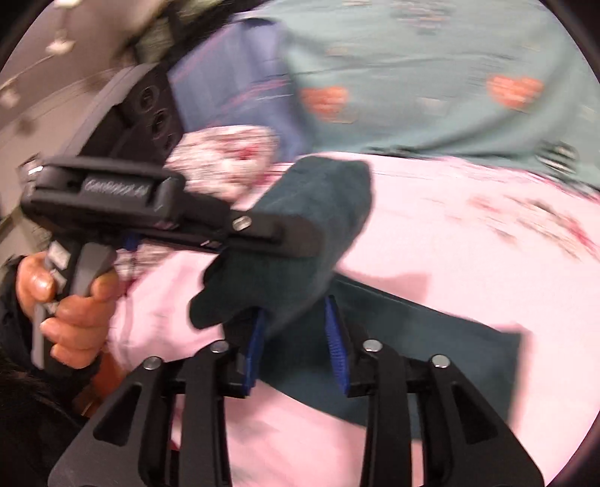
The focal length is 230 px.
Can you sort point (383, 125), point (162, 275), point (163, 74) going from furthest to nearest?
point (383, 125)
point (162, 275)
point (163, 74)

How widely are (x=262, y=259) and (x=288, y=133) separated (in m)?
0.761

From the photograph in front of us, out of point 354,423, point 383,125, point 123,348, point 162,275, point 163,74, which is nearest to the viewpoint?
point 163,74

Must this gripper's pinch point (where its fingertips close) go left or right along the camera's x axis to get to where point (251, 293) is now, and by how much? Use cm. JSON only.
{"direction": "left", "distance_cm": 2.5}

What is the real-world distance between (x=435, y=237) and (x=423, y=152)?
1.208 ft

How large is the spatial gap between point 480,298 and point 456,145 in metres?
0.494

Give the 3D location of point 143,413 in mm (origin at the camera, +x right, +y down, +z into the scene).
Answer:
(-45, 49, 42)

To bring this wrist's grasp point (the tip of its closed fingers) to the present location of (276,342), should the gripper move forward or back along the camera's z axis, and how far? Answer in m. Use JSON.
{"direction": "forward", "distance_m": 0.117}

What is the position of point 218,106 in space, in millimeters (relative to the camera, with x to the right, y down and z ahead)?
(-353, -618, 861)

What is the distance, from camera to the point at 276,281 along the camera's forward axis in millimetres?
115

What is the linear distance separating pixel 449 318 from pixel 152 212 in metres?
0.276

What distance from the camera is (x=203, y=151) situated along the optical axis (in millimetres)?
737

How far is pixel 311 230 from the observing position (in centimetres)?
11.1

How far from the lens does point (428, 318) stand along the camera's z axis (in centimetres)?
21.8

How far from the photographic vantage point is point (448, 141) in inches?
19.61

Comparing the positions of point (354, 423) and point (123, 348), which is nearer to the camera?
point (354, 423)

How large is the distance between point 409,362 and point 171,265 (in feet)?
1.730

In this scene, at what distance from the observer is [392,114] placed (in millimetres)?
562

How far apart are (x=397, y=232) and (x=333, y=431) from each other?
12.40 inches

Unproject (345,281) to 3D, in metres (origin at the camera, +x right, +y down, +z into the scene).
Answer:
(0.065, 0.050, 0.302)

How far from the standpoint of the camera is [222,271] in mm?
115

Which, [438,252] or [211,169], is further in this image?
[211,169]

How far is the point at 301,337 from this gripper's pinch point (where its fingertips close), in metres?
0.134

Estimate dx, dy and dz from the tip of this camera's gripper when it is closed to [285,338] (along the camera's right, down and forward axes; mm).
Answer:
(-15, 71, 119)

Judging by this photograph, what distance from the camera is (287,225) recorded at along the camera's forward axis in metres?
0.106

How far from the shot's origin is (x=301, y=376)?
8.05 inches

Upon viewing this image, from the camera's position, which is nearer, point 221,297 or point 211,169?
point 221,297
